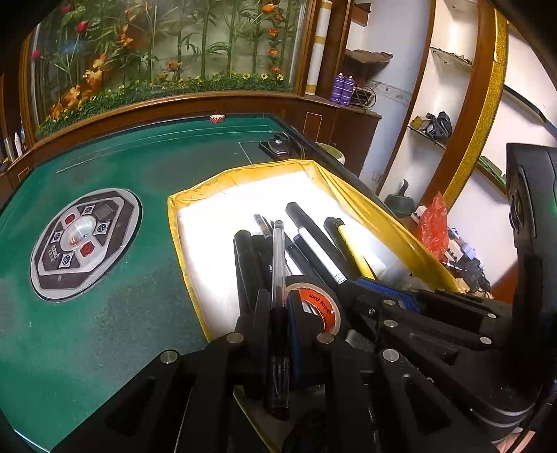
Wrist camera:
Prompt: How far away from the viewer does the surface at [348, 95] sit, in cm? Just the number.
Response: 105.2

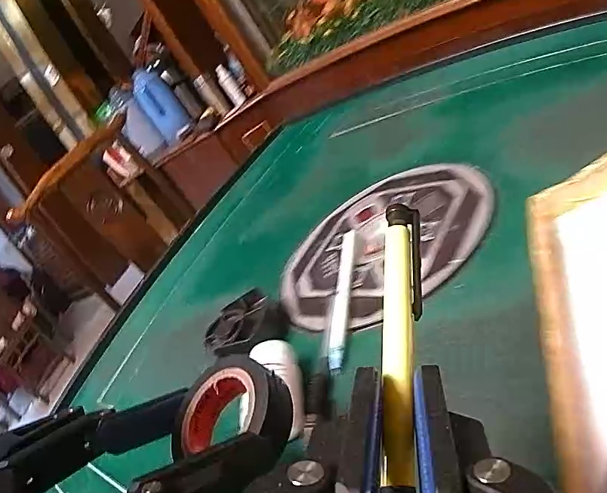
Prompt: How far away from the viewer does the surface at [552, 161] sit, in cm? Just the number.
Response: 31.0

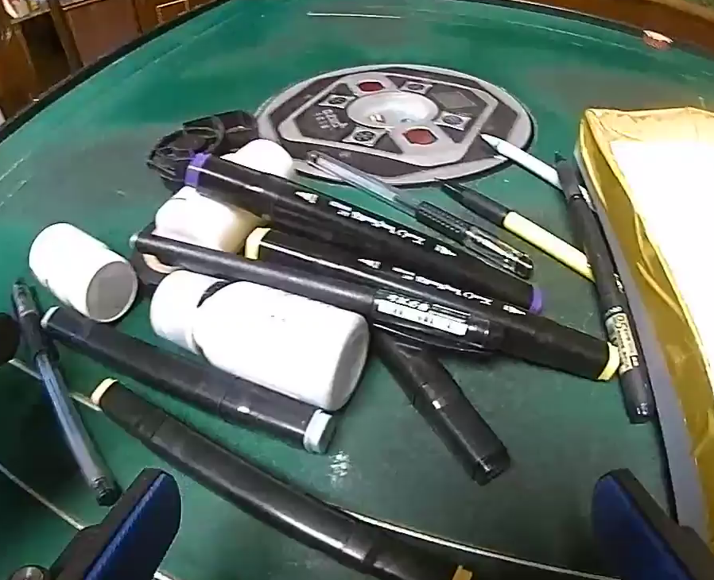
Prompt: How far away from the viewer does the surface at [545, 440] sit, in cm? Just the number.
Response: 15.4

